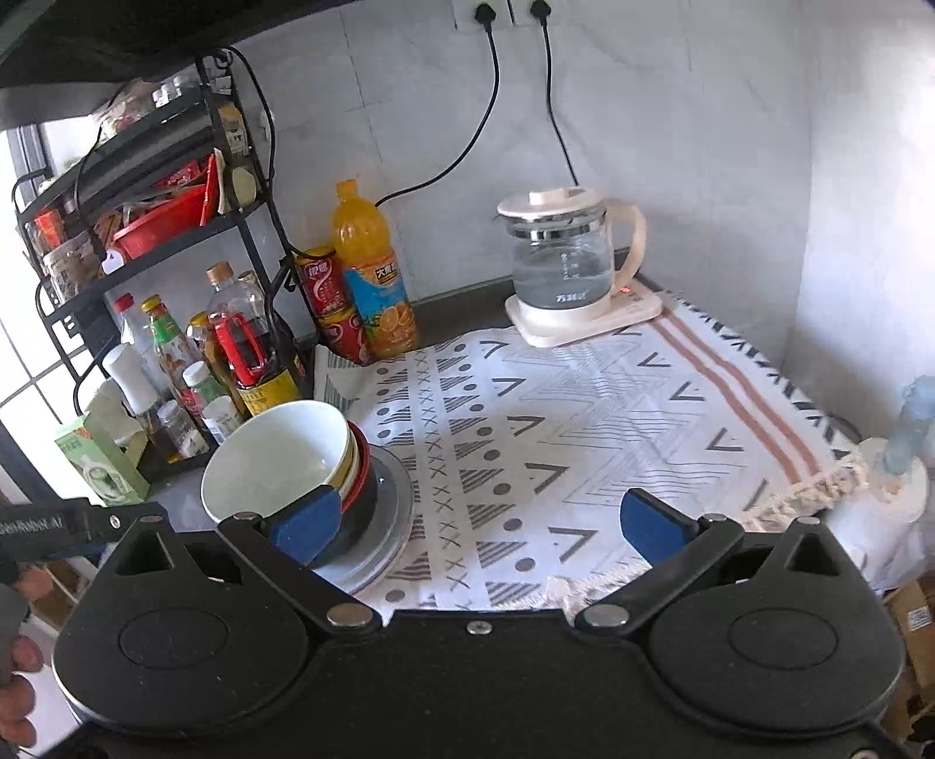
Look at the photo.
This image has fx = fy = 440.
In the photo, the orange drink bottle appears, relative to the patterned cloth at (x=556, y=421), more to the left.
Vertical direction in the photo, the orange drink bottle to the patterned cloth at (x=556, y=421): down.
